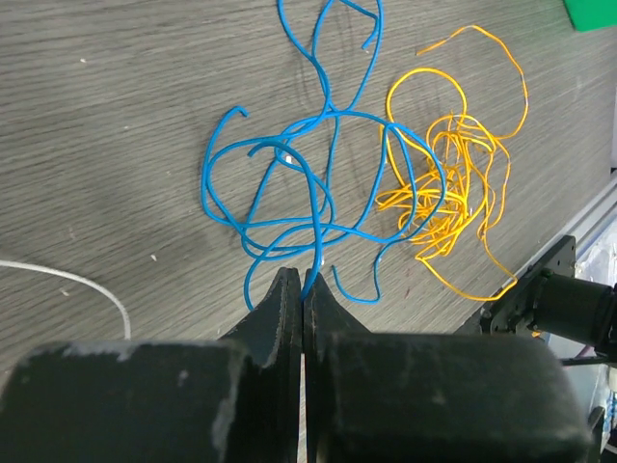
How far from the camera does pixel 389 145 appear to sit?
239mm

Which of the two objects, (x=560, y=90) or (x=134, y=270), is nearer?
(x=134, y=270)

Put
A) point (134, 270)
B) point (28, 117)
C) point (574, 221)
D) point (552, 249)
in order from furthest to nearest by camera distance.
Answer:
point (574, 221), point (552, 249), point (134, 270), point (28, 117)

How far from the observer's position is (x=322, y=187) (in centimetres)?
19.8

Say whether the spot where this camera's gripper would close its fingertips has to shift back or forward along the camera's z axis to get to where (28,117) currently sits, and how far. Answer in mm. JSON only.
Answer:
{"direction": "back", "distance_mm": 22}

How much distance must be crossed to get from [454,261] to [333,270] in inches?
5.24

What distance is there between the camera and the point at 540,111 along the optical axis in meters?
0.36

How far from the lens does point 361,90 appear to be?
200 millimetres

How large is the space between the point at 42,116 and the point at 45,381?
131mm

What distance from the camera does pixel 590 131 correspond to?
450 mm

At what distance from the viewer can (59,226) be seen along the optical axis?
13.7cm

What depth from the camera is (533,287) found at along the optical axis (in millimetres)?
384

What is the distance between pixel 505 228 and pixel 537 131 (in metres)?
0.10

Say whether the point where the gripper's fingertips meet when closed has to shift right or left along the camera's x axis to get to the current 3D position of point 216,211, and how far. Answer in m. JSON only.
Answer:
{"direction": "left", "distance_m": 0.040}

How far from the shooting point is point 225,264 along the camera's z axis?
0.595ft

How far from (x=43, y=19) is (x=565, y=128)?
46.0cm

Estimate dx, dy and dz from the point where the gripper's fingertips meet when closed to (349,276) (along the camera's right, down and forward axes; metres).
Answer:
(0.028, 0.008, 0.085)

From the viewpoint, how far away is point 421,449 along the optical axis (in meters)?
0.03

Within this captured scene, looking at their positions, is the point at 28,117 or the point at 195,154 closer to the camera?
the point at 28,117

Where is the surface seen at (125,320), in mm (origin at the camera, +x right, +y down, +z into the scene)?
(-73, 35, 150)

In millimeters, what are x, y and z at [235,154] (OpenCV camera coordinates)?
(-34, -36, 176)

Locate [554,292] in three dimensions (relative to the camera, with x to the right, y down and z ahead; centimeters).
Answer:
(24.6, 5.9, 37.6)

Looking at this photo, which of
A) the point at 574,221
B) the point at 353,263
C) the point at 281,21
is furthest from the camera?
the point at 574,221

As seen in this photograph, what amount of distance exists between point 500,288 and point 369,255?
7.81 inches

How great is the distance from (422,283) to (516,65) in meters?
0.20

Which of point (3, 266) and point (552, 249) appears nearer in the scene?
point (3, 266)

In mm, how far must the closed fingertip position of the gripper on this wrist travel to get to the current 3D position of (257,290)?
53
